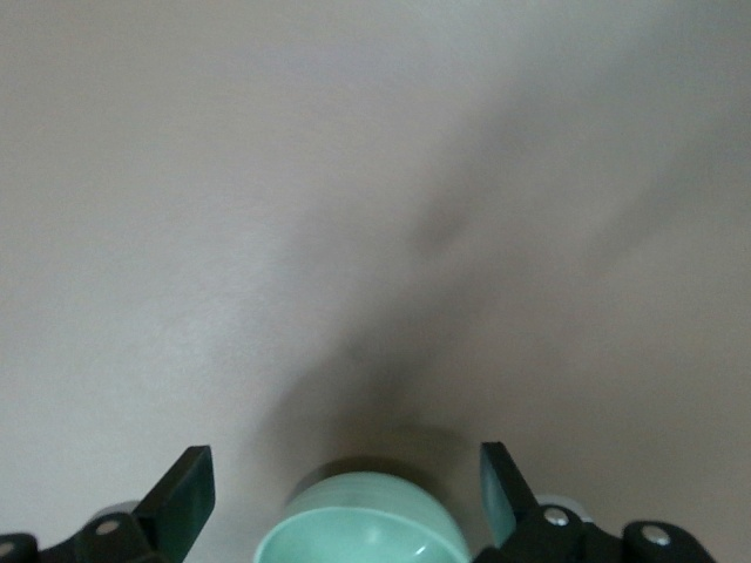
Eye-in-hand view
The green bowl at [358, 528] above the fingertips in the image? nope
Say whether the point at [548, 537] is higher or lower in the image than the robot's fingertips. lower
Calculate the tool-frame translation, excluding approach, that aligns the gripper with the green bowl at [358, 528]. left: 0.1 centimetres / down: 11.6 centimetres
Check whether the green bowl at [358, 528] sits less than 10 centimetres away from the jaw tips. nope
